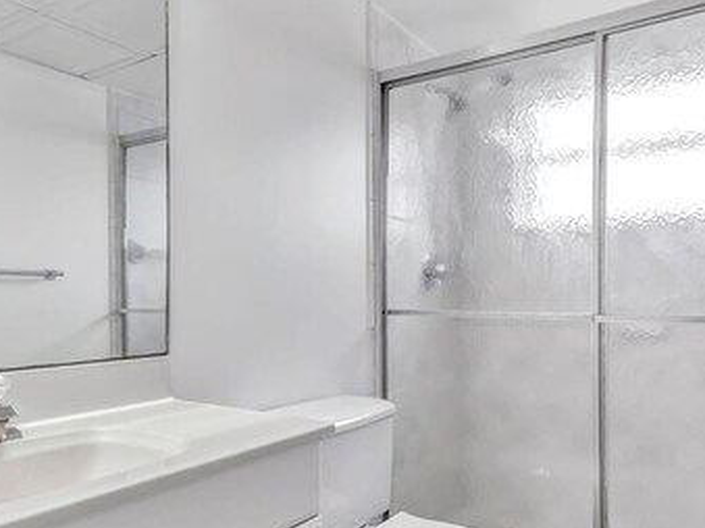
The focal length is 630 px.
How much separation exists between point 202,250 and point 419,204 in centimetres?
96

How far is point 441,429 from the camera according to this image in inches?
85.4

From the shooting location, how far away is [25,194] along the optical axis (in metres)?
1.21

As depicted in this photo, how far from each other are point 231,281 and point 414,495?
109 cm

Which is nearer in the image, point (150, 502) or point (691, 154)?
point (150, 502)

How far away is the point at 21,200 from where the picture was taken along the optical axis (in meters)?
1.20

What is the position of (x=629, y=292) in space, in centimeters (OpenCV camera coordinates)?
(80, 9, 186)

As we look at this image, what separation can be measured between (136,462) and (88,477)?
0.10 metres

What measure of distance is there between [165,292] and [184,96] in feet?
1.57

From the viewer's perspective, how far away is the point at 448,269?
2195mm

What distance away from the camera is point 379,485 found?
178 centimetres

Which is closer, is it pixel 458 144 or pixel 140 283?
pixel 140 283

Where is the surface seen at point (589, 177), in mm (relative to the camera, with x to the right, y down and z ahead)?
(706, -251, 1954)

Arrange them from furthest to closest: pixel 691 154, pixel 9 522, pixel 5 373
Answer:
pixel 691 154
pixel 5 373
pixel 9 522

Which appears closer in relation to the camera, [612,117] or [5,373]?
[5,373]

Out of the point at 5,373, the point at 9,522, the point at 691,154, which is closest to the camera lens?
the point at 9,522

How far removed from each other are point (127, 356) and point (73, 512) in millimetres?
697

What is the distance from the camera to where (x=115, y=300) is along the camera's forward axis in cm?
134

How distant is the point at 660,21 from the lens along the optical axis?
1872 millimetres

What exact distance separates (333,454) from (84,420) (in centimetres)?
67

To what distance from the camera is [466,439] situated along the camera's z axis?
2.11 metres

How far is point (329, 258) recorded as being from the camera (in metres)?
2.03

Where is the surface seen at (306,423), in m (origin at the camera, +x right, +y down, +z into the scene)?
(-0.09, 0.29, 1.12)
